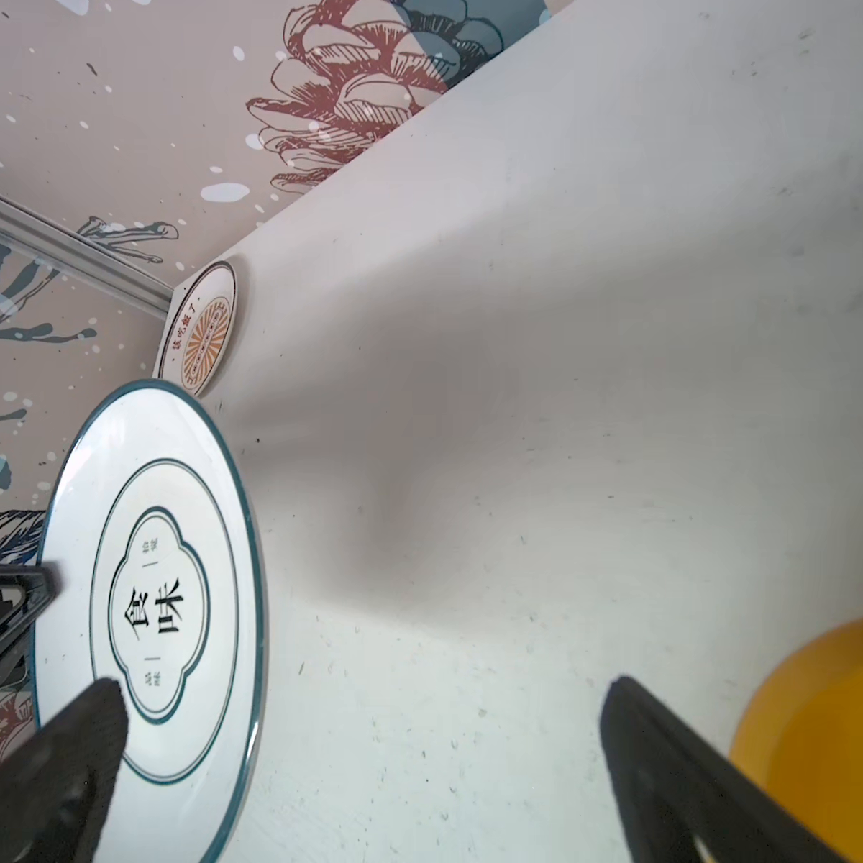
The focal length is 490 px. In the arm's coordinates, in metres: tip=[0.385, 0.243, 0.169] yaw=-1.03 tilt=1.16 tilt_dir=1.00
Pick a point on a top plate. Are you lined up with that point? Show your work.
Top plate: at (153, 618)
Spot straight below the gripper: (636, 698)
Error right in the image ≈ -0.125 m
Error up in the image ≈ 0.027 m
Image right, in the arm's axes = (cos(yaw), sin(yaw)) = (cos(-1.03), sin(-1.03)) = (0.515, -0.857)
Image up, in the arm's axes = (-sin(yaw), cos(yaw)) = (0.857, 0.515)
Move = error right · image right + error up · image up = -0.125 · (0.515, -0.857) + 0.027 · (0.857, 0.515) = (-0.041, 0.121) m
Target = tip + move = (0.385, 0.243) + (-0.041, 0.121) = (0.344, 0.364) m
Distance to move = √((-0.041)² + 0.121²) = 0.128 m
Lined up (within 0.02 m)? 0.128 ≥ 0.02, so no
